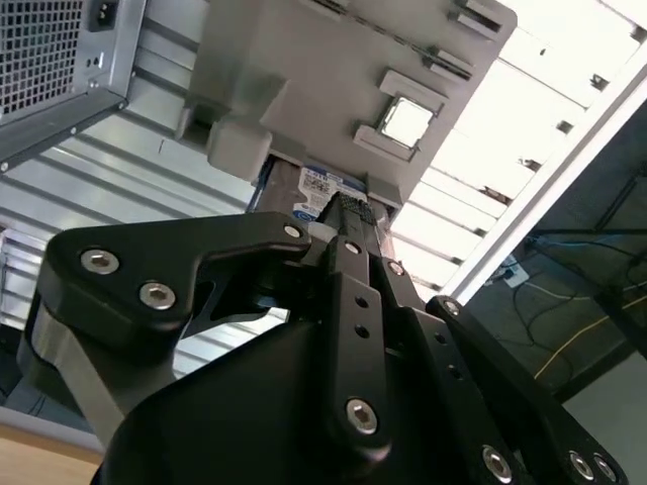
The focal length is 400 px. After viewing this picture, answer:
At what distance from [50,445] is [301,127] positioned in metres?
1.062

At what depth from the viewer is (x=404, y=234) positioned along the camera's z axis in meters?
0.410

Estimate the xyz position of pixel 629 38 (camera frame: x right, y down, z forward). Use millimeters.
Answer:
(239, -156, 309)

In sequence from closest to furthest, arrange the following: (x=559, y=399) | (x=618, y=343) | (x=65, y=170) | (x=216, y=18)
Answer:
(x=216, y=18) → (x=65, y=170) → (x=618, y=343) → (x=559, y=399)

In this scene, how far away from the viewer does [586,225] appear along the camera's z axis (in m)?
1.301

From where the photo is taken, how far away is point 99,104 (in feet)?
1.010

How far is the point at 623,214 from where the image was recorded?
127.5cm

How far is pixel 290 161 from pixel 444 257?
20.2 centimetres

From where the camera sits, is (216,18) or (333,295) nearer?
(333,295)

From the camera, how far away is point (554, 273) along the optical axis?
139.4cm

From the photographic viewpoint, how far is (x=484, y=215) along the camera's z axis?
1.293 feet

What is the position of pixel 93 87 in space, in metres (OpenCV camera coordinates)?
(-0.176, -0.117, 0.305)

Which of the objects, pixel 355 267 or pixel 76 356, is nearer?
pixel 76 356

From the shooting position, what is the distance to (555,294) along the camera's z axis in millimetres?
1459

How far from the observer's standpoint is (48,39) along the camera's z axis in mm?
233

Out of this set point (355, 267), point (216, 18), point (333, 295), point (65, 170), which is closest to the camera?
point (333, 295)

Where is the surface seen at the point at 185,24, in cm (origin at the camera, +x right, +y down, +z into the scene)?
(-10.8, -17.1, 31.5)

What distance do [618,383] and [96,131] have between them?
195.7 cm

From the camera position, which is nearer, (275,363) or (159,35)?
(275,363)

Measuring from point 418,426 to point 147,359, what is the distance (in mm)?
53

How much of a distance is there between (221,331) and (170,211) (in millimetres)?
170

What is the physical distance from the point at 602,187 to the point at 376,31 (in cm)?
124.8

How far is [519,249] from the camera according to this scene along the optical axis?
134.6cm
